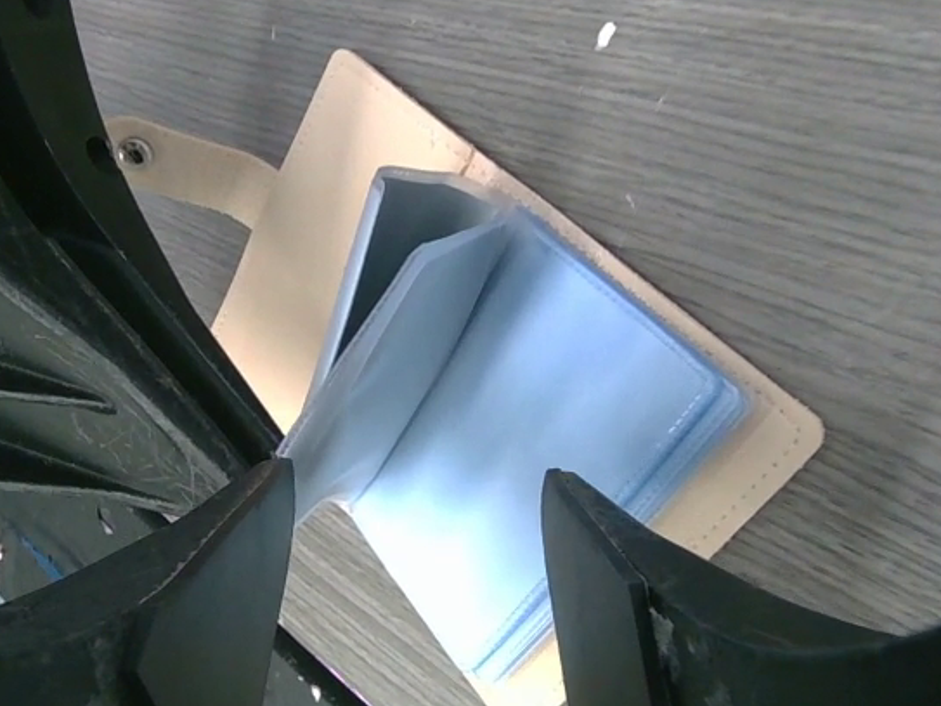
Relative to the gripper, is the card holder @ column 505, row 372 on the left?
no
